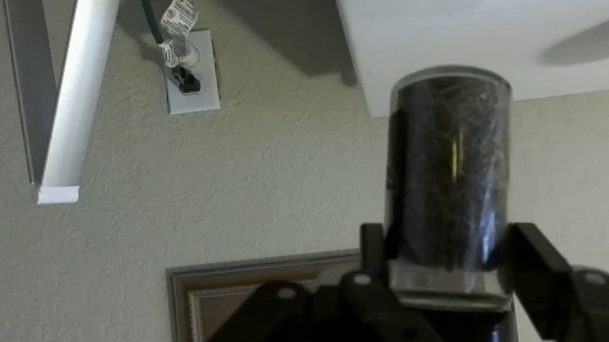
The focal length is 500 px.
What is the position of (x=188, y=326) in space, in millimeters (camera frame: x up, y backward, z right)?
(-203, -653, -150)

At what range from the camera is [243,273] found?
2.151ft

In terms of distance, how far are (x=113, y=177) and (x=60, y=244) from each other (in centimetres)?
11.2

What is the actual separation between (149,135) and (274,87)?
0.588 feet

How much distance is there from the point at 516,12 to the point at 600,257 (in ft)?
1.542

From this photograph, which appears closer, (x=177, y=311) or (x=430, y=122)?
(x=430, y=122)

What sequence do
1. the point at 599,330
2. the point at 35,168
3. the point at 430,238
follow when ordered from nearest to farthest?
the point at 599,330 → the point at 430,238 → the point at 35,168

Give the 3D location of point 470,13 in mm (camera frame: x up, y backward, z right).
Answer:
(100, -314, 106)

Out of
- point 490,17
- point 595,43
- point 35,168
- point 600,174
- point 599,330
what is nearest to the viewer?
point 599,330

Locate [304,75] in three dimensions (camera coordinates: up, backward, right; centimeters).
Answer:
(12.9, -68.6, 0.2)

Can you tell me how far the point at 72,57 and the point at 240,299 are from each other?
0.355 metres

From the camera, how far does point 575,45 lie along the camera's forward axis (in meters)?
0.380

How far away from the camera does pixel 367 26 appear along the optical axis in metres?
0.325

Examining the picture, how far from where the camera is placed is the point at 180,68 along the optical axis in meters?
0.648

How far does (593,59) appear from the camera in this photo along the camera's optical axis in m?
0.422

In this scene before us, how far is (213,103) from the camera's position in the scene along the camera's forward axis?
68.6cm

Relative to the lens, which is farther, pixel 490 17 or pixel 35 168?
pixel 35 168

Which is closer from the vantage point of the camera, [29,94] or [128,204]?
[29,94]

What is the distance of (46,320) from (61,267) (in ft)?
0.232

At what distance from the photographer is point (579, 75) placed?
1.528ft

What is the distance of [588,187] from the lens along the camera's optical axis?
2.135ft

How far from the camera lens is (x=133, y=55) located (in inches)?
27.83

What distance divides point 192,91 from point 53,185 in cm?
25.9
